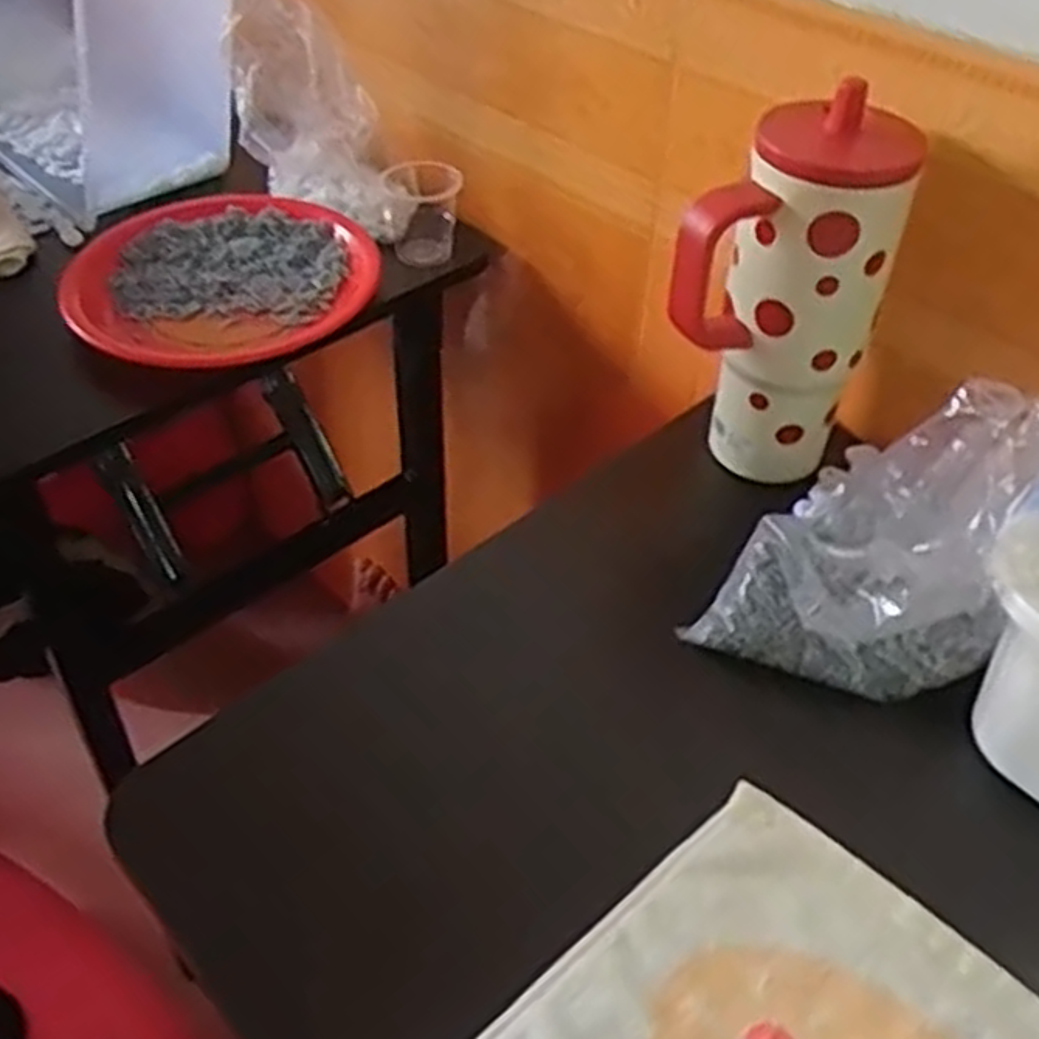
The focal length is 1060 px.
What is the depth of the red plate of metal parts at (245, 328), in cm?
81.6
